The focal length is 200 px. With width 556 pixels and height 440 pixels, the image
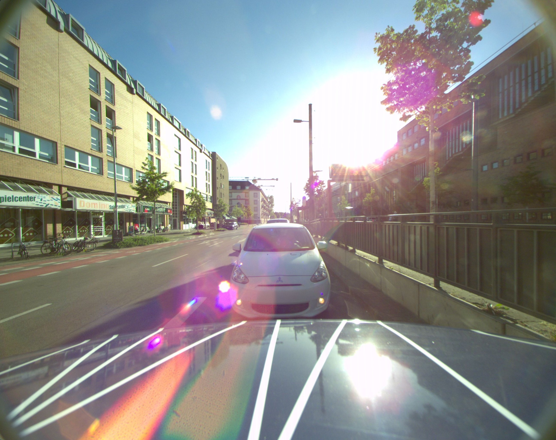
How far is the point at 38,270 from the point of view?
25.9 ft

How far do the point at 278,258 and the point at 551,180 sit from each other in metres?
31.7

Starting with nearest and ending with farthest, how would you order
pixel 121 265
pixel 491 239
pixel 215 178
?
pixel 121 265
pixel 491 239
pixel 215 178

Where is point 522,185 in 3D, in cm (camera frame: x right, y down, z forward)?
(2401, -361, 1929)

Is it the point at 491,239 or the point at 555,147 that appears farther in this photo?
the point at 555,147

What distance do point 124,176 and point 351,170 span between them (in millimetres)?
24903

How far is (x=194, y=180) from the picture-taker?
39.8m

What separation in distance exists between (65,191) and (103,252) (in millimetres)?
8441

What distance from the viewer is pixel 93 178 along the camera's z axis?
1828 cm

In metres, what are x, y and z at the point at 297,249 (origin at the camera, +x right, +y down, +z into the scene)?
(0.43, 0.65, 4.61)

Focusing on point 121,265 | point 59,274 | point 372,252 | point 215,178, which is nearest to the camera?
point 372,252

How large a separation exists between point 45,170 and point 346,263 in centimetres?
2186

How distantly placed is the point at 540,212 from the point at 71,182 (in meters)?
44.7

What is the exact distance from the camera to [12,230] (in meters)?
13.3

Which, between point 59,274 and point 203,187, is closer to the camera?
point 59,274

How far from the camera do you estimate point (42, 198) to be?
13910 millimetres

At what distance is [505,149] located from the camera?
2332cm

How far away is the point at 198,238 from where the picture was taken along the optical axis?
22.1 m

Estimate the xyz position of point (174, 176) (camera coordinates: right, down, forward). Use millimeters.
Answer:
(-17226, -7530, 32200)

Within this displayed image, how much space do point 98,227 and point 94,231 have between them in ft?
2.06

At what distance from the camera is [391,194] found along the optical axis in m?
45.7

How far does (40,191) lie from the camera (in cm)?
1497
